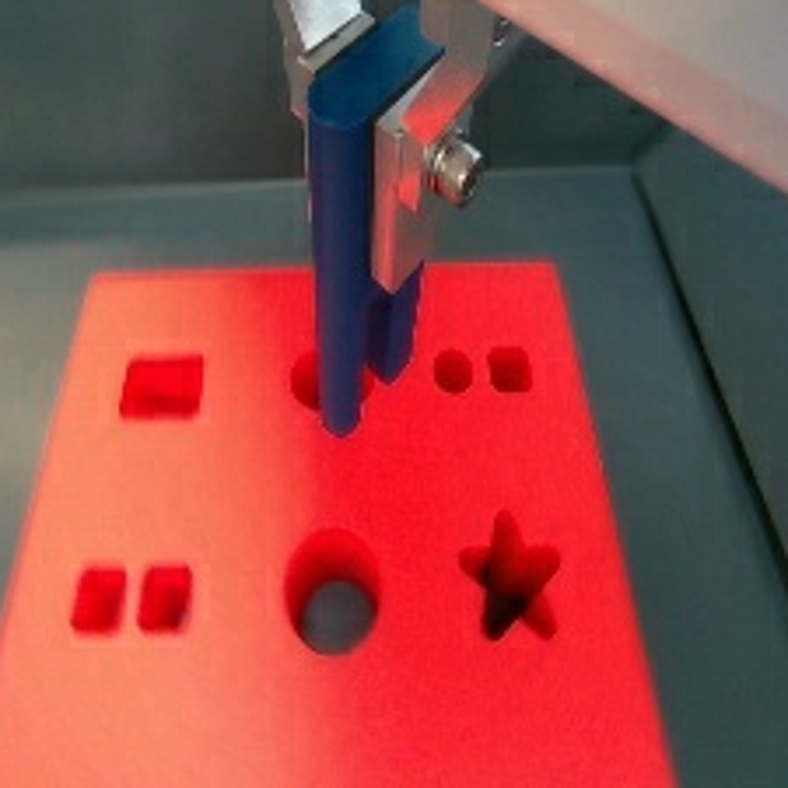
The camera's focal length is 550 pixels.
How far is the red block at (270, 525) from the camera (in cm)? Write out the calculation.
Physical size ≈ 22.8 cm
Edge pixels: (29, 525), (614, 525)
Size in pixels = 614 − 29 = 585 px
Depth = focal length × physical size ÷ size in pixels = 550 × 22.8 ÷ 585 = 21.4 cm
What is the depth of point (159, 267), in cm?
33.5
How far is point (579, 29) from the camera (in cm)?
6.9
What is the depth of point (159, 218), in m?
0.35
